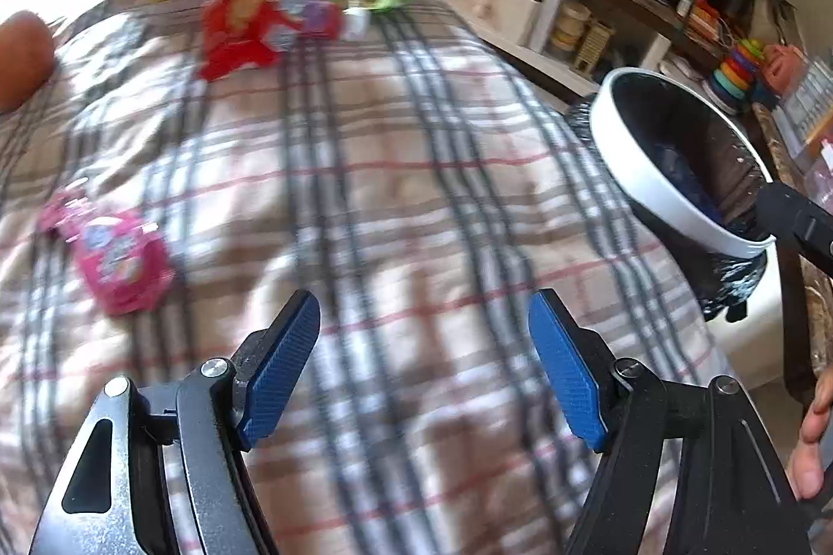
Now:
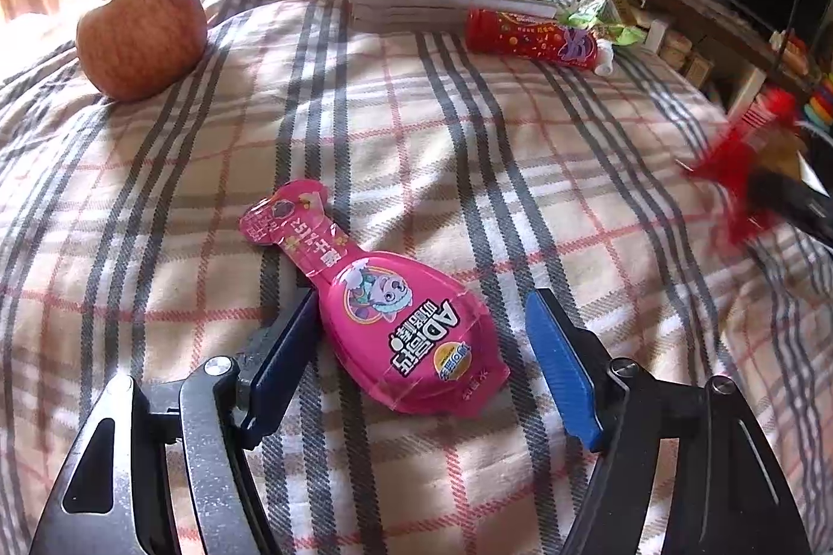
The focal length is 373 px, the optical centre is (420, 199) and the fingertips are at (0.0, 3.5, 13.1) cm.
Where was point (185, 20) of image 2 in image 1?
[35, 49]
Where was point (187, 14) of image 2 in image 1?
[36, 44]
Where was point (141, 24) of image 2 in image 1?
[6, 56]
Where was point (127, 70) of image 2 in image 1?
out of view
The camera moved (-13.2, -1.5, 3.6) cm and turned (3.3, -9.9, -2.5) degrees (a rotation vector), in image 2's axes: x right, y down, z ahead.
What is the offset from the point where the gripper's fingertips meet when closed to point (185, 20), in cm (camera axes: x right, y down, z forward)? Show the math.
Same point in image 1: (35, 49)
Lens distortion: too large to triangulate
Depth ≈ 17.8 cm
Right of the camera ≈ -14.6 cm
Down from the camera ≈ -11.1 cm
From the fingertips = (right, down, depth) - fingertips = (-14.6, -11.1, 17.8) - (0.0, 3.5, 13.1) = (-14.6, -14.6, 4.7) cm
Is that point where the fingertips would close? no
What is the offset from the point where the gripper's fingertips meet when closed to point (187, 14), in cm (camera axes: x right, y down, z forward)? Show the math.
Same point in image 1: (36, 44)
Lens distortion: too large to triangulate
Depth ≈ 17.8 cm
Right of the camera ≈ -14.6 cm
Down from the camera ≈ -11.5 cm
From the fingertips = (right, down, depth) - fingertips = (-14.6, -11.5, 17.8) - (0.0, 3.5, 13.1) = (-14.6, -15.0, 4.7) cm
Is that point where the fingertips would close? no
